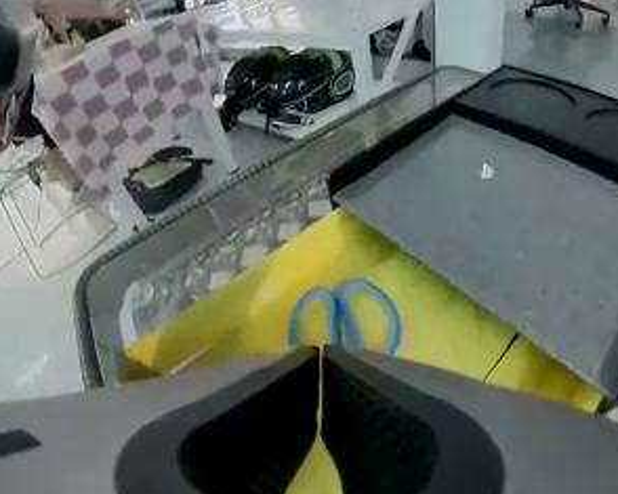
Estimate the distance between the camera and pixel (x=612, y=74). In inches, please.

39.0 inches

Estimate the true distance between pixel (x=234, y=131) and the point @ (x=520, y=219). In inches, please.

70.7 inches

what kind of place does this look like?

it looks like an indoor workspace or lab with a pale floor.

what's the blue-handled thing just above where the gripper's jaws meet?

it's a pair of scissors.

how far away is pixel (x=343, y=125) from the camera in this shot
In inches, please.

15.6 inches

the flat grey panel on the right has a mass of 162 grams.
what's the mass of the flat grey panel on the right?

its mass is 162 grams.

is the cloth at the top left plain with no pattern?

no, it's checkered.

